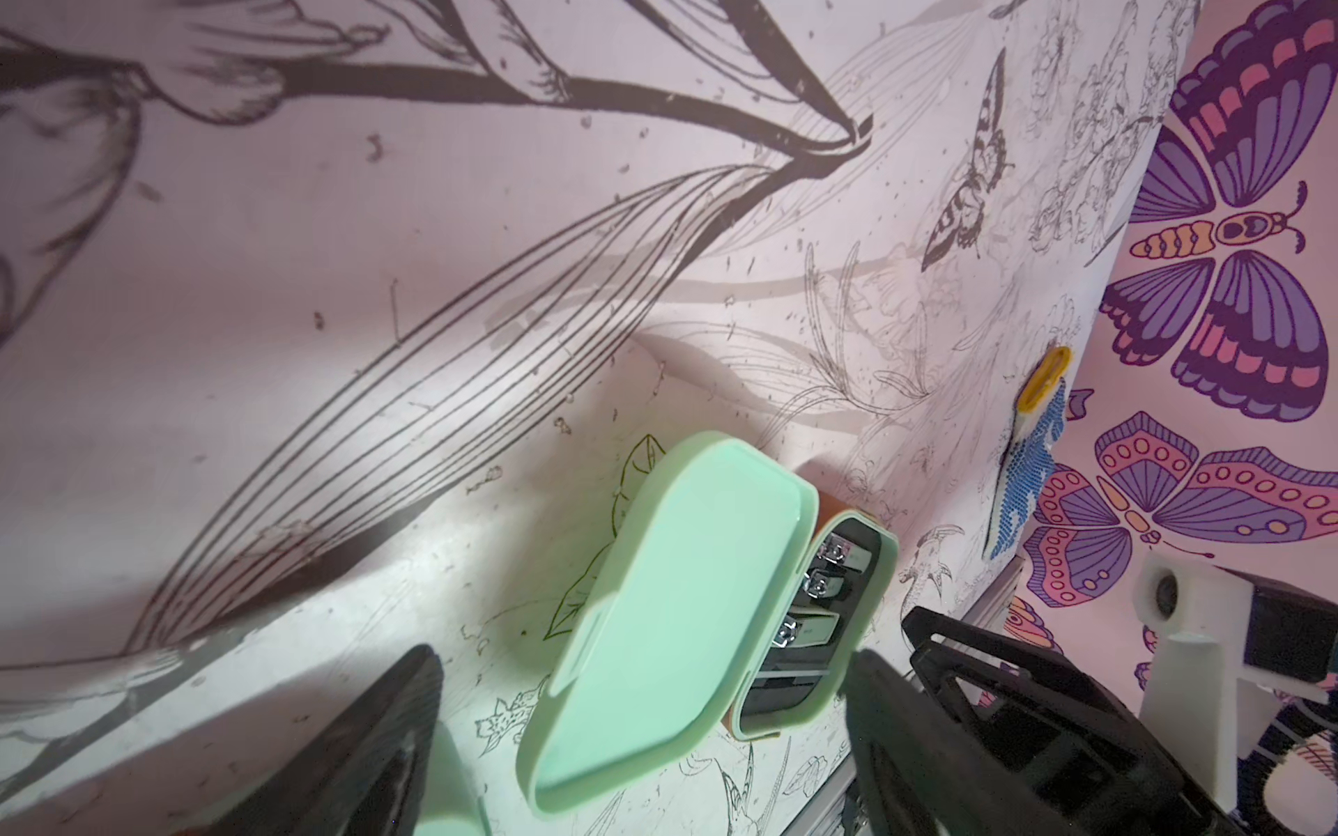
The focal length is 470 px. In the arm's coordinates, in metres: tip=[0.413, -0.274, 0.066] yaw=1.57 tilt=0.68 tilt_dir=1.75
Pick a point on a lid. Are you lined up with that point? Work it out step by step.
Lid: at (672, 623)
Going straight down, the gripper lands at: (593, 615)
Offset right in the image ≈ 0.032 m
Offset up in the image ≈ -0.027 m
Image right, in the arm's axes = (cos(yaw), sin(yaw)) = (cos(1.57), sin(1.57)) = (0.001, 1.000)
Image up, in the arm's axes = (-sin(yaw), cos(yaw)) = (-1.000, 0.001)
Move = offset right × image right + offset up × image up = 0.032 × (0.001, 1.000) + (-0.027) × (-1.000, 0.001) = (0.027, 0.032) m
New position = tip + move = (0.413, -0.274) + (0.027, 0.032) = (0.440, -0.242) m
Distance to move = √(0.027² + 0.032²) = 0.042 m
Lined up (within 0.02 m)? 0.042 ≥ 0.02, so no
